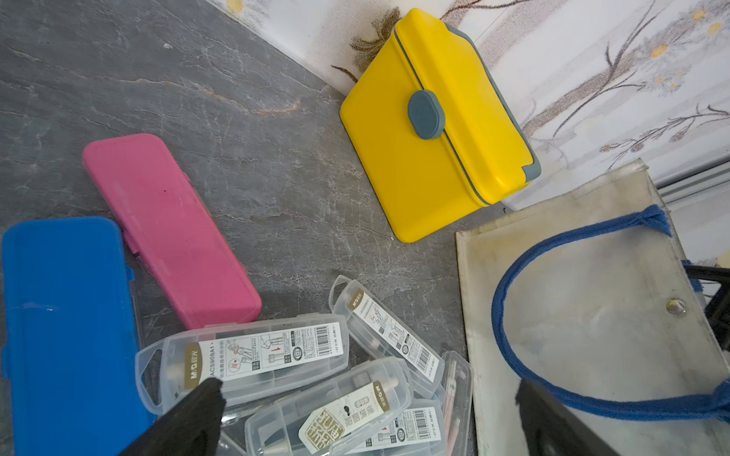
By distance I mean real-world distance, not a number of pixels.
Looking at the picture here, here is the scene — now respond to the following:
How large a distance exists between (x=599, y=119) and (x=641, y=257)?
1.209ft

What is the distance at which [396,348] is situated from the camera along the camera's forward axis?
10.76 inches

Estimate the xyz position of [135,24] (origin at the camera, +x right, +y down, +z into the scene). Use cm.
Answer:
(-20.6, -17.1, 26.5)

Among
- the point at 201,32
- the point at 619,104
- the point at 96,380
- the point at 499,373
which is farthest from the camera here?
the point at 619,104

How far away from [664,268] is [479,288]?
18.7cm

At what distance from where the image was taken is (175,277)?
0.662ft

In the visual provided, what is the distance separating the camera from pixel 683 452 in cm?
20.7

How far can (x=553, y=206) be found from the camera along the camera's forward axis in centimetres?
35.7

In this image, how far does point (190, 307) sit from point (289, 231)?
107 mm

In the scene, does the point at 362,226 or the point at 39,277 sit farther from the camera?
the point at 362,226

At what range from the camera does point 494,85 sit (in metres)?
0.367

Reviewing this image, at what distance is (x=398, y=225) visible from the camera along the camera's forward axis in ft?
1.179

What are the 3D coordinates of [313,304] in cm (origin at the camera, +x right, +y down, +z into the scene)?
(-4.7, 6.7, 27.3)

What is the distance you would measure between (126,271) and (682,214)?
943mm

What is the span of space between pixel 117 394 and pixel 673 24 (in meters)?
0.686

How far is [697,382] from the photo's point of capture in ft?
0.670

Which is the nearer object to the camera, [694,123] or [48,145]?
[48,145]

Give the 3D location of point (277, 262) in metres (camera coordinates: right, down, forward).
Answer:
(-0.079, 0.030, 0.266)

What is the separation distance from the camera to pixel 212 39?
31.1 centimetres

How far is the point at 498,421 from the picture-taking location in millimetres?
322

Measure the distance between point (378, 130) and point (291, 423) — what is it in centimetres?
28.2

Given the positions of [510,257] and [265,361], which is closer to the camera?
[265,361]

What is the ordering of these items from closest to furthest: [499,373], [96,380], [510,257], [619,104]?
[96,380]
[499,373]
[510,257]
[619,104]
